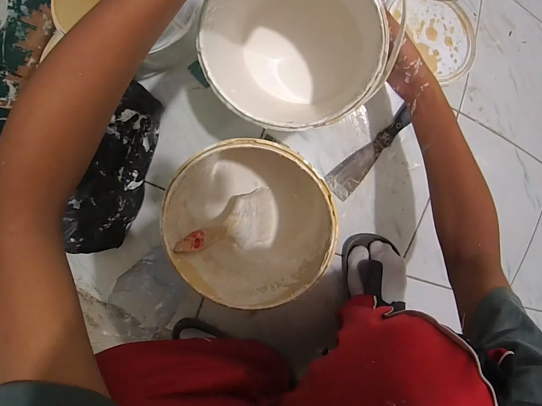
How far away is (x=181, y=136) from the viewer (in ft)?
1.577

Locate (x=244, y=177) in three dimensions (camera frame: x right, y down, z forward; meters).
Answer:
(-0.040, -0.039, 0.482)

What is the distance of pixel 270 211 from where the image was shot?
48.7 cm

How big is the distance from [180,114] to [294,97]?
0.618ft

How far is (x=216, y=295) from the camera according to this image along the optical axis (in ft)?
1.102

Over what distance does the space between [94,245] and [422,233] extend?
0.558m

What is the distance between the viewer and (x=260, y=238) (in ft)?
1.570

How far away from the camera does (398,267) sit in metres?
0.478

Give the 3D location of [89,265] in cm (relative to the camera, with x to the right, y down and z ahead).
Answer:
(-35.6, 13.3, 54.2)

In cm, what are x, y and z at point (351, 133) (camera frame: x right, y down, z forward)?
(12.5, -10.6, 47.2)

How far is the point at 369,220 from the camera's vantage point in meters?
0.500

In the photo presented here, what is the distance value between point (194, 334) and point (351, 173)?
39.5cm

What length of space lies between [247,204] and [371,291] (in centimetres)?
23.8

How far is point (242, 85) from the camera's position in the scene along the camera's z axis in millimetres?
413

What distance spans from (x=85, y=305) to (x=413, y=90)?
70.0cm

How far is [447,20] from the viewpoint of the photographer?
0.415 metres

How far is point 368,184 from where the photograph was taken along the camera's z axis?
0.486m
